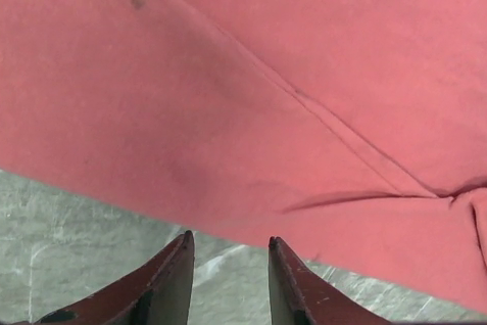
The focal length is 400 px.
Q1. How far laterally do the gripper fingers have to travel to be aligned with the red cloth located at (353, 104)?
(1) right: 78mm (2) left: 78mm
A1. 1

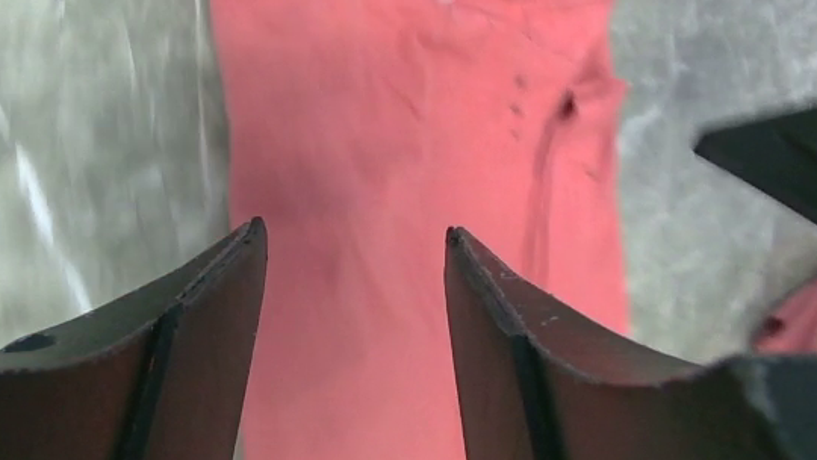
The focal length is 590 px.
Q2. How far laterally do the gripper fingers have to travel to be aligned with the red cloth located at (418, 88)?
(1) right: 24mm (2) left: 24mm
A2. 1

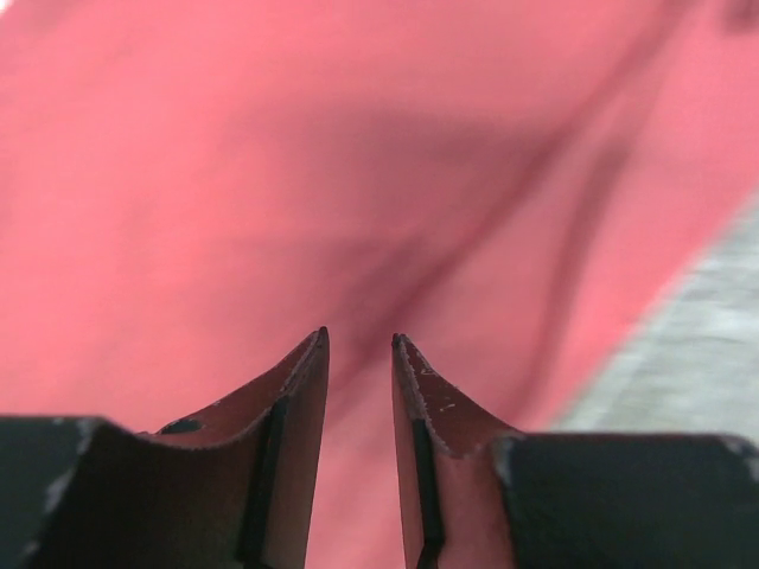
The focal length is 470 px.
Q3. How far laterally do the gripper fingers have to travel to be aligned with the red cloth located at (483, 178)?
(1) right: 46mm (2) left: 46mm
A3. 1

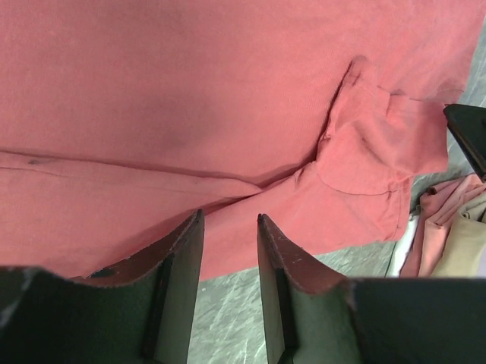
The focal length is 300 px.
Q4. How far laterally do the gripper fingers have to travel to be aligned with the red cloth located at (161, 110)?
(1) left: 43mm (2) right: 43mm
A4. 1

